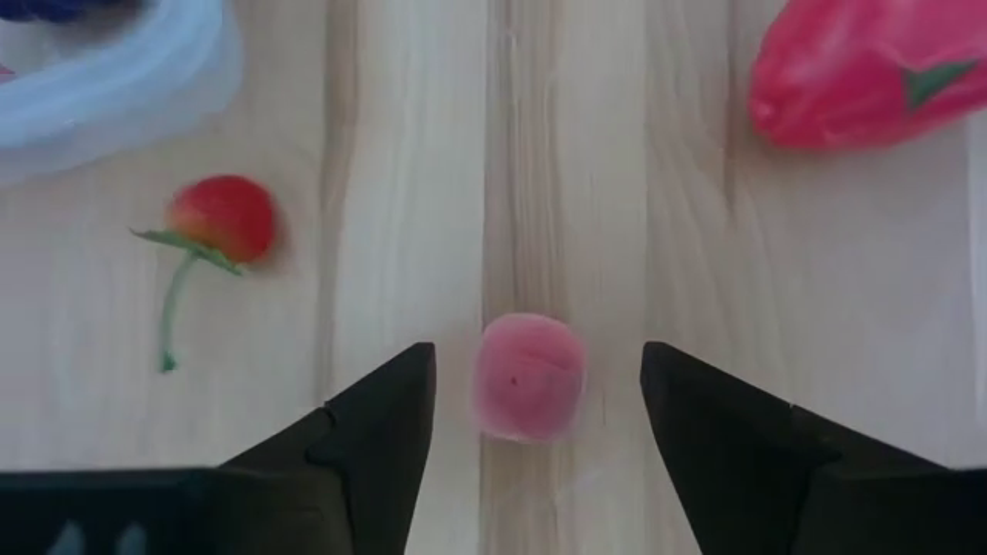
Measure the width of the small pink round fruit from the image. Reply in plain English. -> Width-wise, the small pink round fruit comes in at 0.027 meters.
